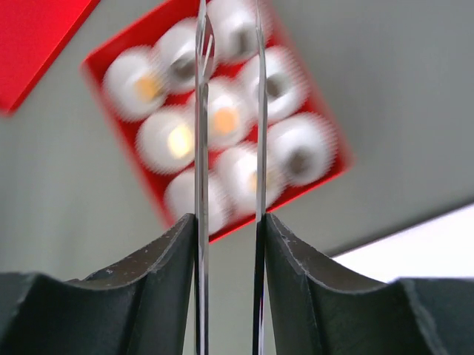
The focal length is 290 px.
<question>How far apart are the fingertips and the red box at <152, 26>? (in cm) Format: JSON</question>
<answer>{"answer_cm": 27.4}</answer>
